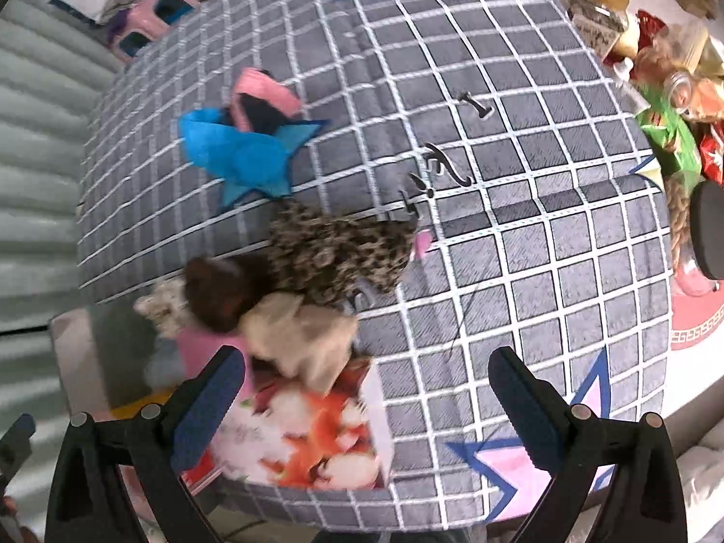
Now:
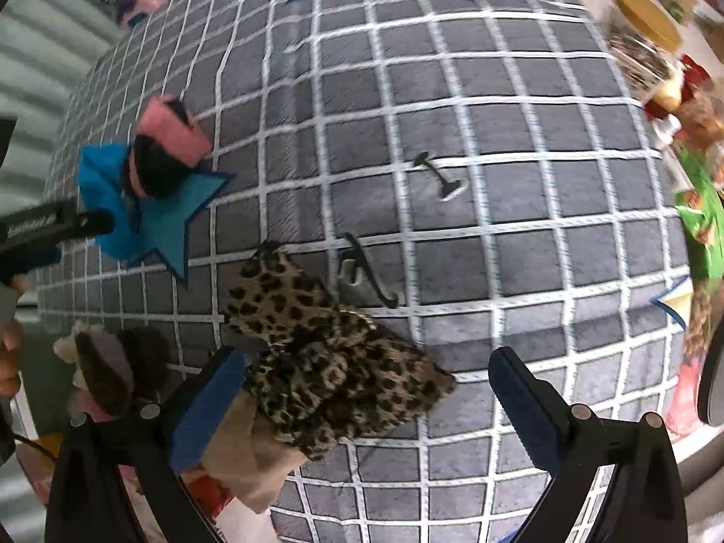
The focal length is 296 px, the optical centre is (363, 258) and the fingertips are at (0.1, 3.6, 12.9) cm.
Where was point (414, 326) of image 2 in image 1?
[484, 195]
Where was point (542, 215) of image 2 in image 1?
[544, 123]
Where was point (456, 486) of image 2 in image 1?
[538, 324]
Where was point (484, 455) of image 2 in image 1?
[551, 289]
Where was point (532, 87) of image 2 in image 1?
[522, 49]
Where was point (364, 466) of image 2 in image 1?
[466, 306]
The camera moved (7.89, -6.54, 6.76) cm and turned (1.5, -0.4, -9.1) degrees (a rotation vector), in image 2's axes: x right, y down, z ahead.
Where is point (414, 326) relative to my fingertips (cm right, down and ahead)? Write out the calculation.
Same point in image 1: (484, 195)
Lens distortion: small
Corrected for the turn = (484, 195) rotated by (-1.5, 0.4, 9.1) degrees = (494, 223)
Disparity in y = 223 - 326 = -103 px
Pixels from centre = 223 - 258 = -35 px
Depth = (focal length * move down - pixels from centre * move ahead) / disparity = (296 * (-6.54) - (-35) * 6.76) / (-103) = (-1935.84 - (-236.6)) / (-103) = -1699.24 / (-103) = 16.5 cm
Right of the camera ≈ 3.0 cm
Down from the camera ≈ 4.0 cm
Offset = (right, down, depth) - fingertips = (3.0, 4.0, 16.5) - (0.1, 3.6, 12.9) = (2.9, 0.4, 3.6) cm
Would closing now pinch that exact spot? no
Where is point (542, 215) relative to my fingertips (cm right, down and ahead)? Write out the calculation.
Same point in image 1: (544, 123)
Lens distortion: too large to triangulate
Depth by eye ≈ 14.0 cm
Right of the camera ≈ 9.9 cm
Down from the camera ≈ -2.3 cm
Offset = (right, down, depth) - fingertips = (9.9, -2.3, 14.0) - (0.1, 3.6, 12.9) = (9.8, -5.9, 1.1) cm
Would closing now pinch that exact spot? no
